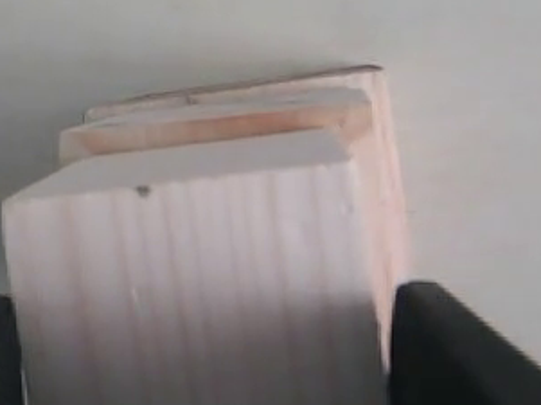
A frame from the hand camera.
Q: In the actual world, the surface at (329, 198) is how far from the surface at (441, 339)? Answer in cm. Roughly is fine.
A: roughly 2 centimeters
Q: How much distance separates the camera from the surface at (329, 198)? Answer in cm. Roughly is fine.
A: roughly 12 centimeters
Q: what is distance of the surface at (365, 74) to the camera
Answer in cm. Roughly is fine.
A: roughly 28 centimeters
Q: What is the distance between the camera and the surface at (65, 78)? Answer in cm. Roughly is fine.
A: roughly 31 centimeters
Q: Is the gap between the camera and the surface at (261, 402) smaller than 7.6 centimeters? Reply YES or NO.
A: NO
